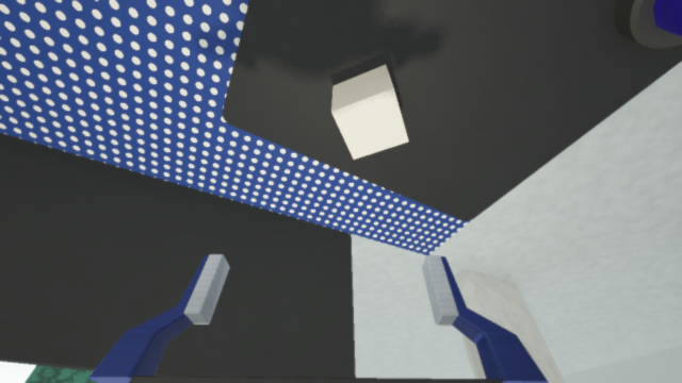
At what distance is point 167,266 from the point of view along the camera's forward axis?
0.566m

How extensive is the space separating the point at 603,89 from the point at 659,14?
2.94 inches

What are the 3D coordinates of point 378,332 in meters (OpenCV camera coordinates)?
(0.366, 1.367, 2.623)

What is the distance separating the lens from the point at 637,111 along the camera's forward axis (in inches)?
40.76

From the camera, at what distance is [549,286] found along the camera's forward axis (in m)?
1.986

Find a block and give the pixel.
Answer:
(368, 113)

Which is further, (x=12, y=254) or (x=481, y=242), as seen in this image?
(x=481, y=242)

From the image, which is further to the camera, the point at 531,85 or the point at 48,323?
the point at 48,323

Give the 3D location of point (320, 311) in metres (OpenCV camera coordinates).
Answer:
(-0.049, 0.284, 0.641)

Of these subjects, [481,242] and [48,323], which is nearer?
[48,323]

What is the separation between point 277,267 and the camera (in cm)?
67.0

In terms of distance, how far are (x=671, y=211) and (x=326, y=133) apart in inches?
82.21

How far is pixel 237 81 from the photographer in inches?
10.20

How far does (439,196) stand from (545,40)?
194mm

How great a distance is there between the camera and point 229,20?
0.225m

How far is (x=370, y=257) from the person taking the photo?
173.3 centimetres

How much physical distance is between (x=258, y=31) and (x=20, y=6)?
18.9 centimetres

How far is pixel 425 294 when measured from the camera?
2072 millimetres
